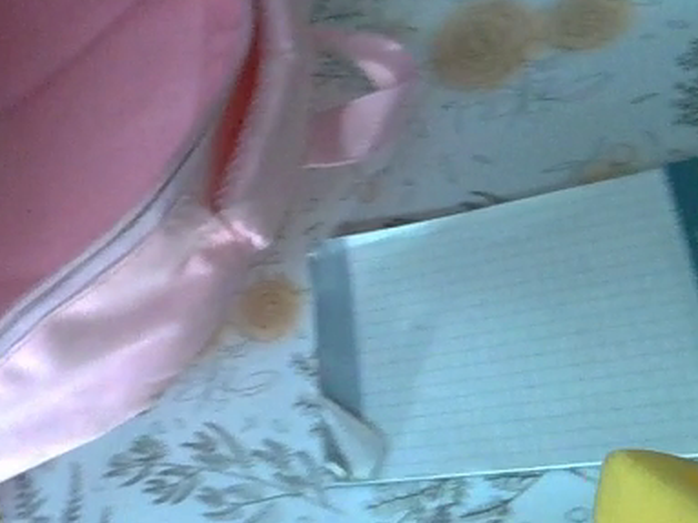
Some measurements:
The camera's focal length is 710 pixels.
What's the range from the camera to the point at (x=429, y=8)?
About 0.316 metres.

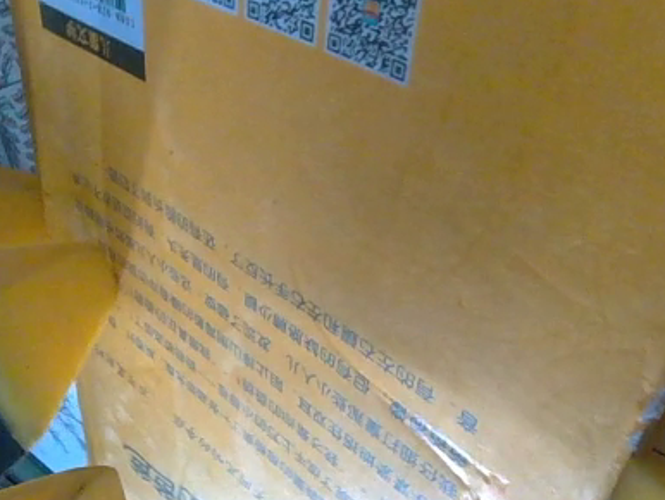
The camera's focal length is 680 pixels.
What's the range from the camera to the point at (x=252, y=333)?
About 0.123 metres.

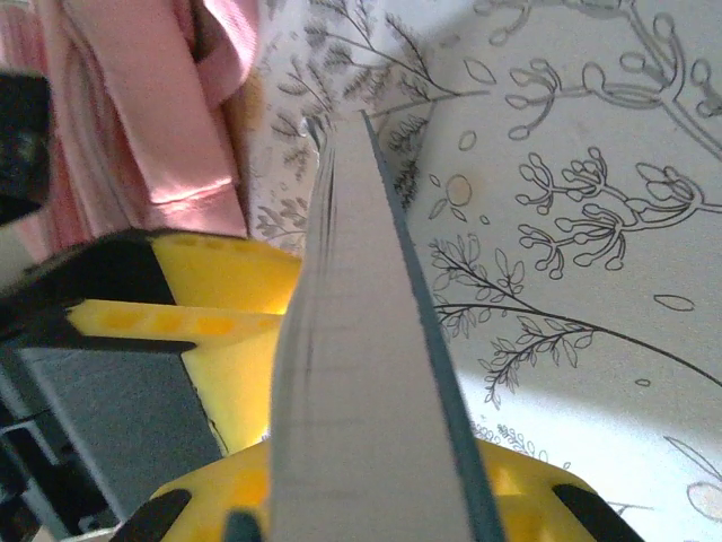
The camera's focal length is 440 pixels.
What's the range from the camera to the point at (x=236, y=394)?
About 0.109 metres.

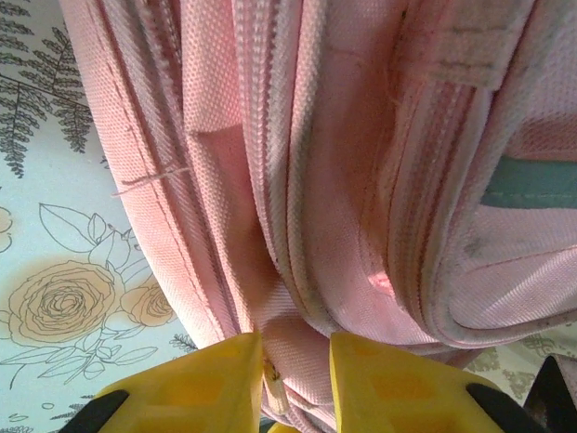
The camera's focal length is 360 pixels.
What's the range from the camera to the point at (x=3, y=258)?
About 0.122 metres.

